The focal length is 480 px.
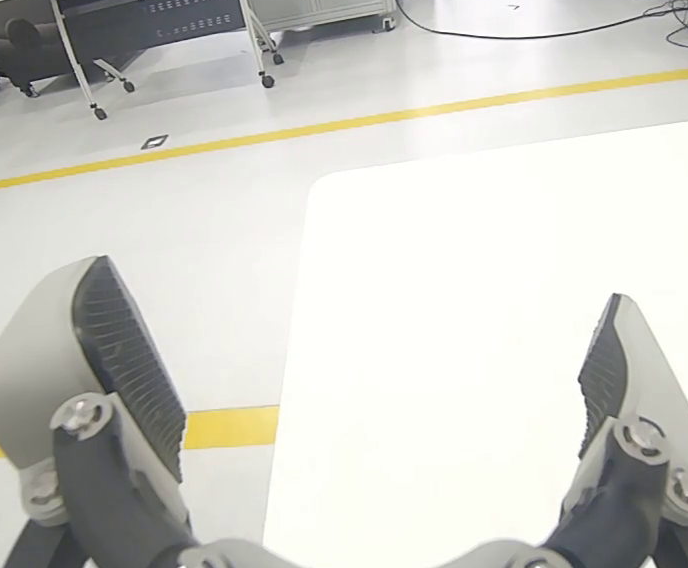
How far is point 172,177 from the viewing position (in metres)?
2.173

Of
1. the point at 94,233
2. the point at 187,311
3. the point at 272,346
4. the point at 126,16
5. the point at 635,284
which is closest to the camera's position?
the point at 635,284

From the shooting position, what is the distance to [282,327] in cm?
139.8

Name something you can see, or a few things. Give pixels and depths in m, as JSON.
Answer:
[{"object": "white table", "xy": [557, 243], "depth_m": 0.385}]

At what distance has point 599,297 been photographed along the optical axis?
0.339 m

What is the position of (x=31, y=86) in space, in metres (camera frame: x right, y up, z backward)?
(-2.420, 1.525, -3.719)

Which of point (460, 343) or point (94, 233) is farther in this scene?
point (94, 233)

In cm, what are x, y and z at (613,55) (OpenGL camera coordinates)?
(127.4, 108.3, -212.0)

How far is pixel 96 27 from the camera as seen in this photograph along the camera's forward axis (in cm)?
278.7

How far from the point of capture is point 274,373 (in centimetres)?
128.9

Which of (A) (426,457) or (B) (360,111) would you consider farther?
(B) (360,111)

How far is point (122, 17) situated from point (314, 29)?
1205 mm

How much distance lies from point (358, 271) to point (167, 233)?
1.628 meters

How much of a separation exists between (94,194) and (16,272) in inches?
19.51

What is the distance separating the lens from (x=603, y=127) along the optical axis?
174.1 cm

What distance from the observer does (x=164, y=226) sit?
1907 mm

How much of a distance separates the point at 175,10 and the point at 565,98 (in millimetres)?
2164

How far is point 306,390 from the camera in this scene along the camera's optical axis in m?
0.344
